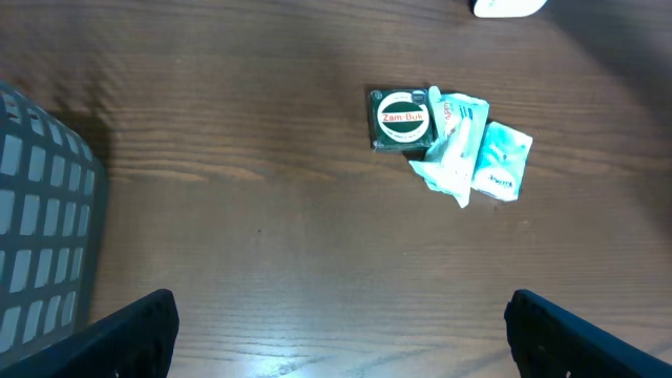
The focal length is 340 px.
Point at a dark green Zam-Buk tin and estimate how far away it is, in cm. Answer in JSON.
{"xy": [400, 120], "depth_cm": 36.1}
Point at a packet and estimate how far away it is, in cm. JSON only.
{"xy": [507, 143], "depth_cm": 36.4}
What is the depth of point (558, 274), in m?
0.378
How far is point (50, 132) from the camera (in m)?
0.243
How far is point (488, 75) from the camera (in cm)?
40.9
